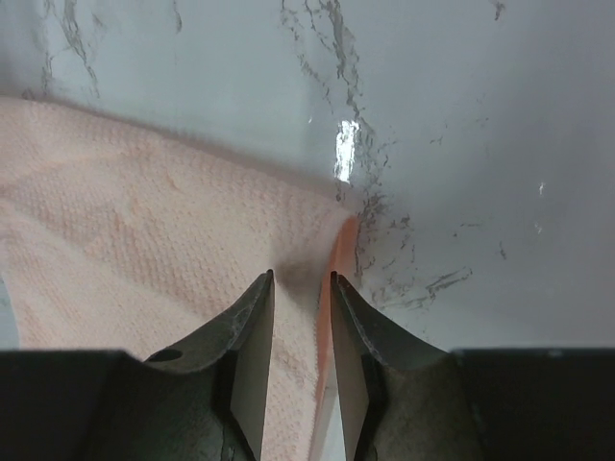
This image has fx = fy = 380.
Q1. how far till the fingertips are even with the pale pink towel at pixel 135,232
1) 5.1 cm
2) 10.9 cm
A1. 1

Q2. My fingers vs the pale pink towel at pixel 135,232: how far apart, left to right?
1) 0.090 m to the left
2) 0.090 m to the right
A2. 1

